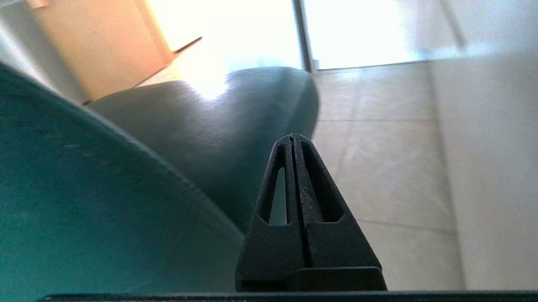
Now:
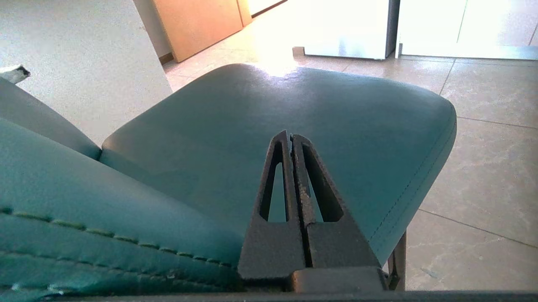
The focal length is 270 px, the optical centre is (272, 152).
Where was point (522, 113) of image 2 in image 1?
[425, 108]
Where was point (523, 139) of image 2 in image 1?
[431, 131]
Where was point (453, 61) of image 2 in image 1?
[362, 70]
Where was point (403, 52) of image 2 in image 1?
[319, 67]
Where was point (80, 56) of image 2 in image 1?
out of view
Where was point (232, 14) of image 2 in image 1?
[152, 52]
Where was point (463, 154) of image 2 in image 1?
[384, 155]
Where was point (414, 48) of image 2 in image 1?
[328, 62]
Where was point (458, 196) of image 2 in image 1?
[385, 198]
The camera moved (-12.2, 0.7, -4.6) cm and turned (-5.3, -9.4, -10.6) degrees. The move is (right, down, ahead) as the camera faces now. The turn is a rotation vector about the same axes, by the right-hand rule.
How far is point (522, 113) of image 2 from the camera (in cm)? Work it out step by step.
Match in image 1: (425, 108)
Lens distortion: small
With the camera's turn undone = (425, 108) rotated by (5.3, 9.4, 10.6) degrees = (502, 113)
Disparity in x = 502 − 522 = -20 px
Pixels from centre = 502 − 272 = 230 px
Depth = (focal length × move right − pixels from centre × move ahead) ÷ disparity = (270 × (-12.2) − 230 × (-4.6)) ÷ (-20) = (-3294 − (-1058)) ÷ (-20) = -2236 ÷ (-20) = 111.8 cm
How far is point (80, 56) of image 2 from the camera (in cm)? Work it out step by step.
Match in image 1: out of view, so can't triangulate
Depth by eye ≈ 102.2 cm
